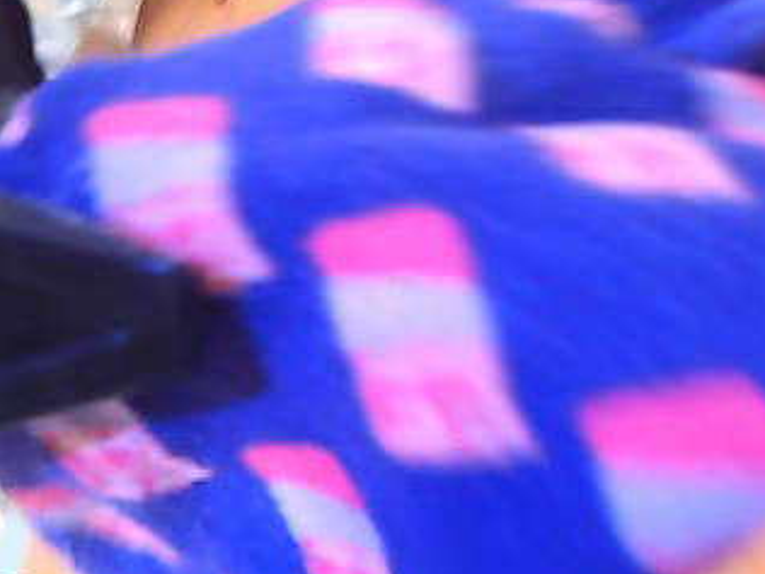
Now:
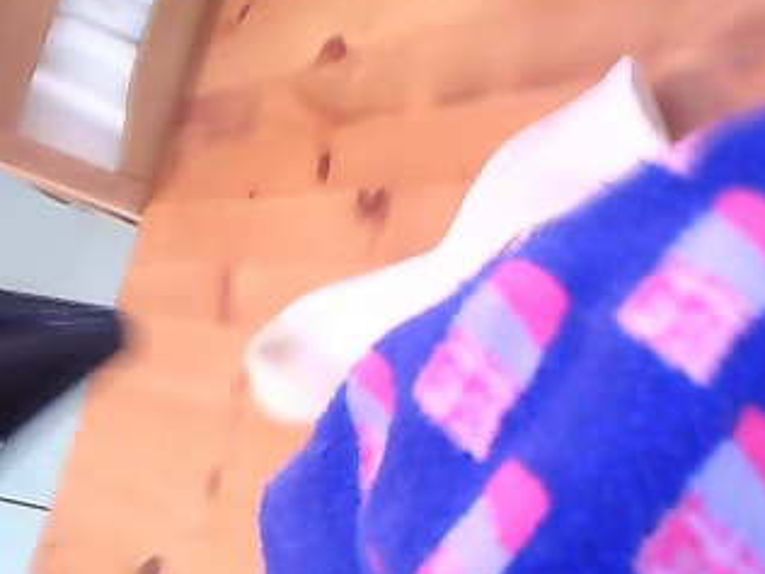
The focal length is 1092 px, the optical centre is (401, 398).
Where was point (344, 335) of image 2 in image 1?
hidden
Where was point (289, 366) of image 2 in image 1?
hidden
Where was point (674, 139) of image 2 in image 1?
hidden
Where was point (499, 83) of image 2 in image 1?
hidden
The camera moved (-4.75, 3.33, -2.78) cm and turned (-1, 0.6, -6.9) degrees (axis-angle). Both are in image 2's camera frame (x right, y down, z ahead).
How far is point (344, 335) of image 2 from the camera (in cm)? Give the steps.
Same point in image 1: hidden, so can't triangulate
Depth: about 51.2 cm
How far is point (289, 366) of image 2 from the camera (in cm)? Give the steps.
Same point in image 1: hidden, so can't triangulate
Depth: about 51.4 cm
